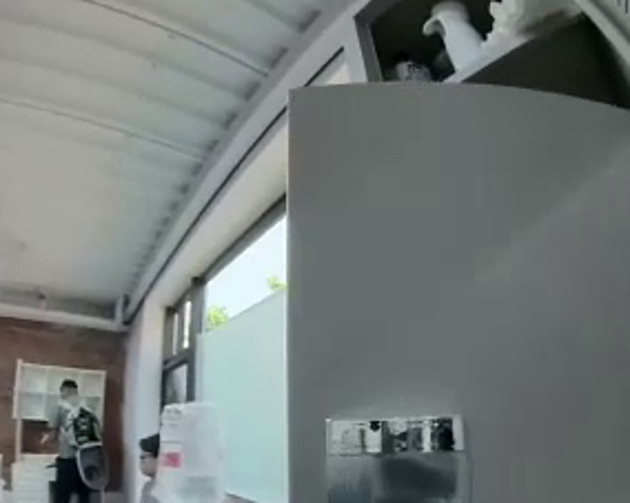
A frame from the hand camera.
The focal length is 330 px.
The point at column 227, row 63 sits 168.0 centimeters from the camera.
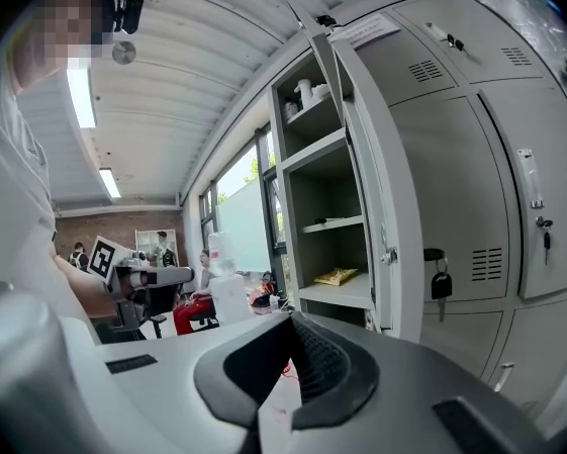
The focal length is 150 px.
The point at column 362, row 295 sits 34.1 centimeters from the camera.
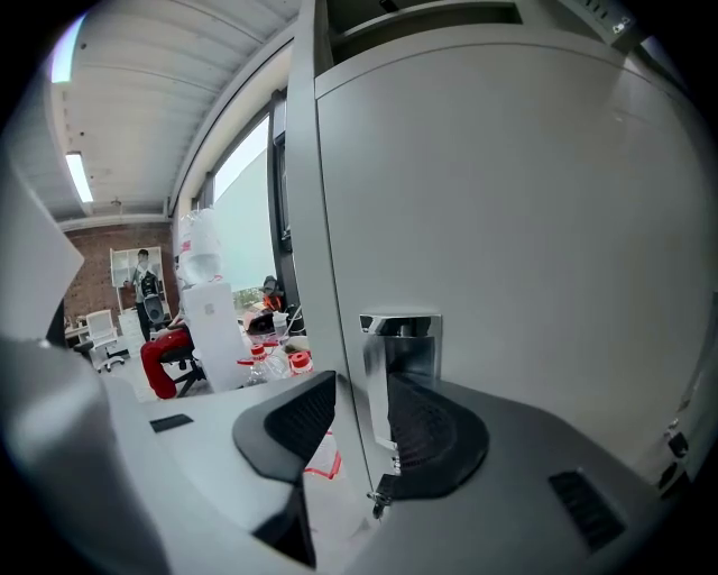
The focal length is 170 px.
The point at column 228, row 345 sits 87.1 centimeters from the camera.
